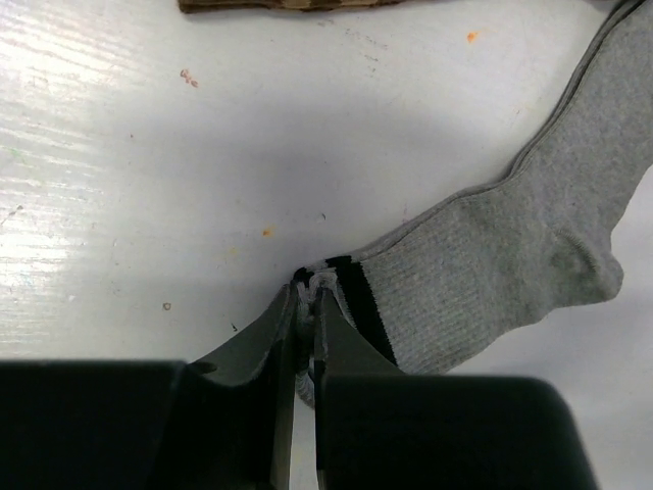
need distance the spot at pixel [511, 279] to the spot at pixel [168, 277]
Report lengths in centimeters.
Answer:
15.2 centimeters
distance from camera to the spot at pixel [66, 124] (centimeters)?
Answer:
11.3 centimeters
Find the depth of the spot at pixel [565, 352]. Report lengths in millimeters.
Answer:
235 millimeters
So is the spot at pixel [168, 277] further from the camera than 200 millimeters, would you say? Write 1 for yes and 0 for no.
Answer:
0
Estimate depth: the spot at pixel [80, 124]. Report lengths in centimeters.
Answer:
11.5 centimeters
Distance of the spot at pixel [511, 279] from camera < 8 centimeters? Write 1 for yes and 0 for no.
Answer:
0
